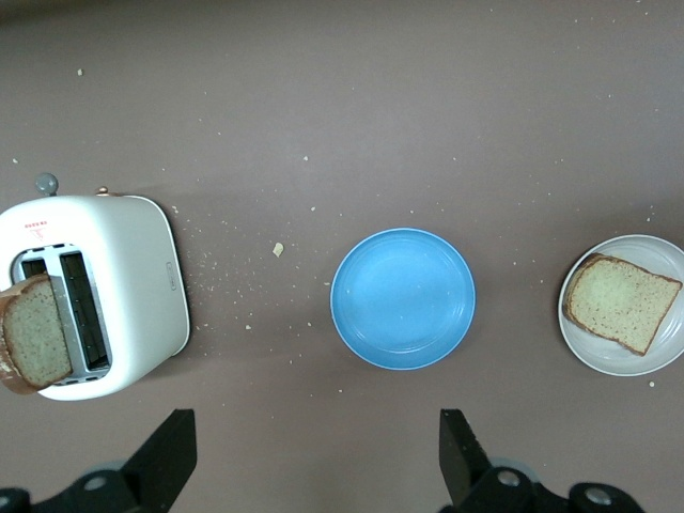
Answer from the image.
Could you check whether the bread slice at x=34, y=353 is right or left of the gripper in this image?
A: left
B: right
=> A
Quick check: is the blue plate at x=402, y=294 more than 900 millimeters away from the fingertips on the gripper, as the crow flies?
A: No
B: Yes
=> A
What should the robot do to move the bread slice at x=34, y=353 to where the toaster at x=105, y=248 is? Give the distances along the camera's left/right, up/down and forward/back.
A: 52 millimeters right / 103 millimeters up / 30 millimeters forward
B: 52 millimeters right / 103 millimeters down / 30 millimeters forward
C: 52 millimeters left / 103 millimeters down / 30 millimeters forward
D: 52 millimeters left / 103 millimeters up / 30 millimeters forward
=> A
